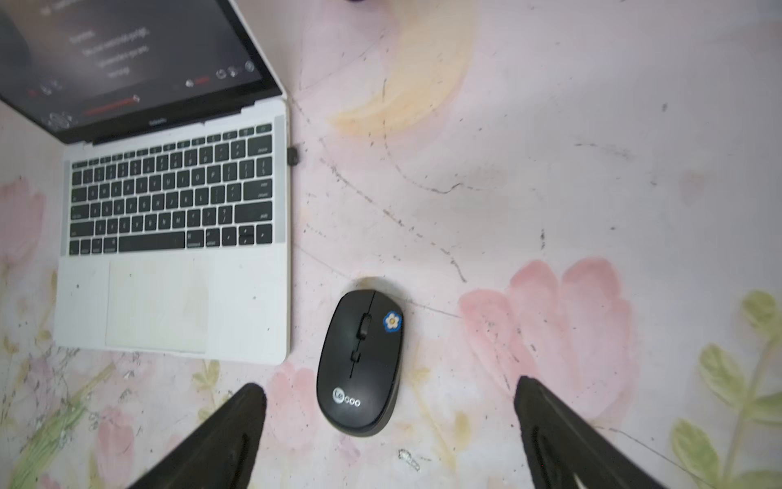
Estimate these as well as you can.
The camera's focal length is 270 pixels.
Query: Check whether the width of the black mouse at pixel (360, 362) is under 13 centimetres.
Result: yes
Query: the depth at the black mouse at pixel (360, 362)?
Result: 19 centimetres
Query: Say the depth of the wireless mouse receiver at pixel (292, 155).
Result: 24 centimetres
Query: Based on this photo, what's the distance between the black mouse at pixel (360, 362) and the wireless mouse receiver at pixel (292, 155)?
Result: 17 centimetres
